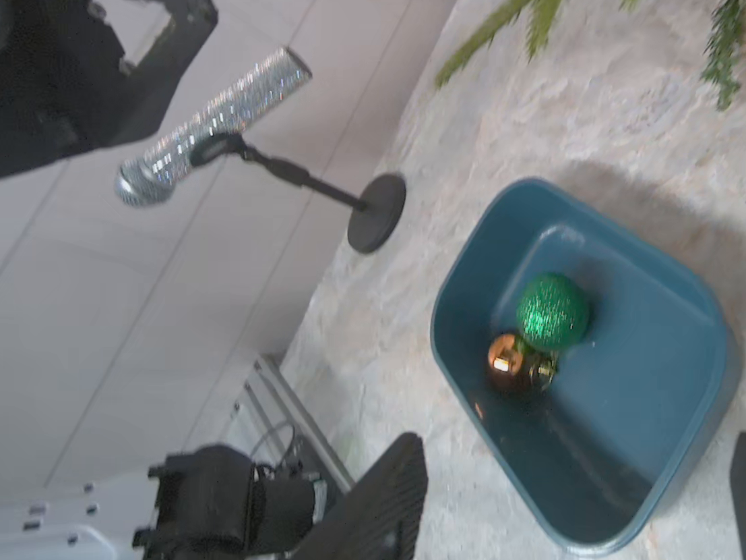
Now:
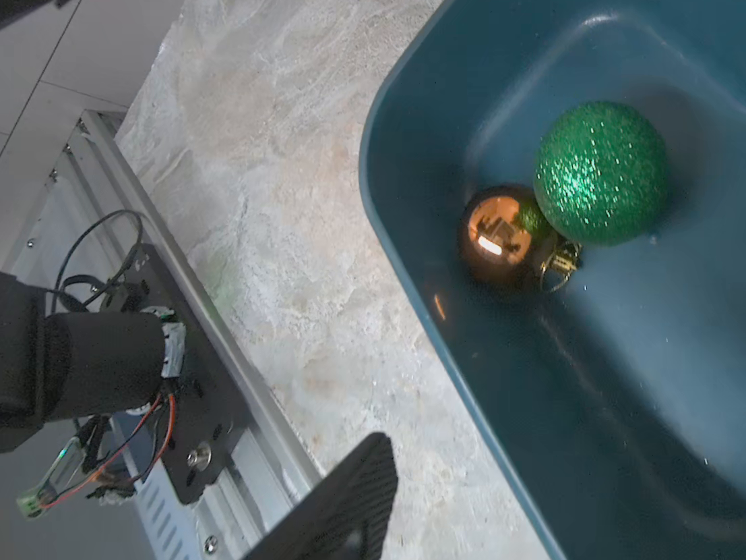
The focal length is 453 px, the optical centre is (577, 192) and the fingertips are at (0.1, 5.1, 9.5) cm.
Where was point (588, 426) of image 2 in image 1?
[569, 467]
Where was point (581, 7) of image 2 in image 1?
[540, 227]
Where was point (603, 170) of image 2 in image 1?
[550, 309]
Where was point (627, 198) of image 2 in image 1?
[564, 321]
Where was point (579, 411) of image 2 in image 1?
[564, 462]
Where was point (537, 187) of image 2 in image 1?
[519, 326]
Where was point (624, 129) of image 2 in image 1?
[556, 285]
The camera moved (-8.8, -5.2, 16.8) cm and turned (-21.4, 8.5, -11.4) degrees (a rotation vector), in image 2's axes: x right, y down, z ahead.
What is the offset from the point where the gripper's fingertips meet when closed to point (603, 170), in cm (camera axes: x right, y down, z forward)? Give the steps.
In image 1: (550, 309)
Lens distortion: small
With the camera's turn undone = (550, 309) rotated by (21.4, -8.5, 11.4) degrees = (477, 124)
Disparity in x = 477 − 603 = -126 px
Pixels from centre = 477 − 577 = -100 px
Depth = (focal length × move right − pixels from centre × move ahead) ÷ disparity = (453 × (-8.8) − (-100) × 16.8) ÷ (-126) = (-3986.4 − (-1680)) ÷ (-126) = -2306.4 ÷ (-126) = 18.3 cm
Right of the camera = (x − centre x) × depth ÷ focal length = (603 − 577) × 18.3 ÷ 453 = 1.1 cm
Down from the camera = (y − centre y) × depth ÷ focal length = (170 − 192) × 18.3 ÷ 453 = -0.9 cm
From the fingertips = (right, down, depth) − fingertips = (1.1, -0.9, 18.3) − (0.1, 5.1, 9.5) = (1.0, -6.0, 8.8) cm
Would closing now pinch that exact spot? no
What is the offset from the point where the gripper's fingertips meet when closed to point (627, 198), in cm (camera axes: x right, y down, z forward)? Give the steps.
In image 1: (564, 321)
Lens distortion: small
With the camera's turn undone = (564, 321) rotated by (21.4, -8.5, 11.4) degrees = (489, 138)
Disparity in x = 489 − 627 = -138 px
Pixels from centre = 489 − 577 = -88 px
Depth = (focal length × move right − pixels from centre × move ahead) ÷ disparity = (453 × (-8.8) − (-88) × 16.8) ÷ (-138) = (-3986.4 − (-1478.4)) ÷ (-138) = -2508 ÷ (-138) = 18.2 cm
Right of the camera = (x − centre x) × depth ÷ focal length = (627 − 577) × 18.2 ÷ 453 = 2.0 cm
Down from the camera = (y − centre y) × depth ÷ focal length = (198 − 192) × 18.2 ÷ 453 = 0.2 cm
From the fingertips = (right, down, depth) − fingertips = (2.0, 0.2, 18.2) − (0.1, 5.1, 9.5) = (1.9, -4.9, 8.7) cm
Would closing now pinch that exact spot? no
